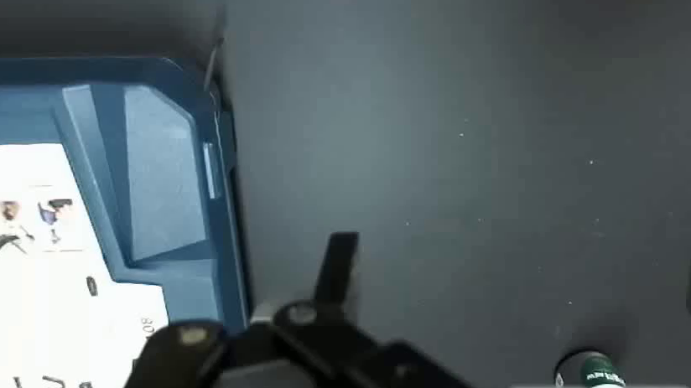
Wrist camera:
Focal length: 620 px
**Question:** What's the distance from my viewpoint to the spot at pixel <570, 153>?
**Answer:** 52.3 cm

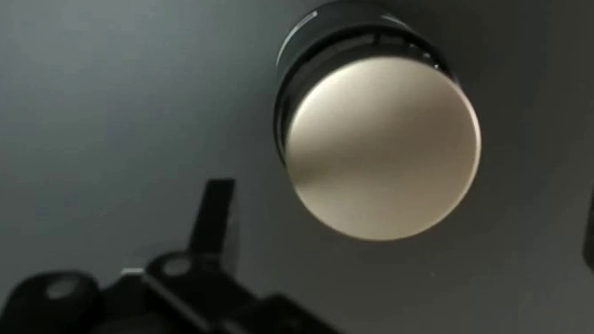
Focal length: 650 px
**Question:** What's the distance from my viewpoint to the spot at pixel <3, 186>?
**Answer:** 30.9 cm

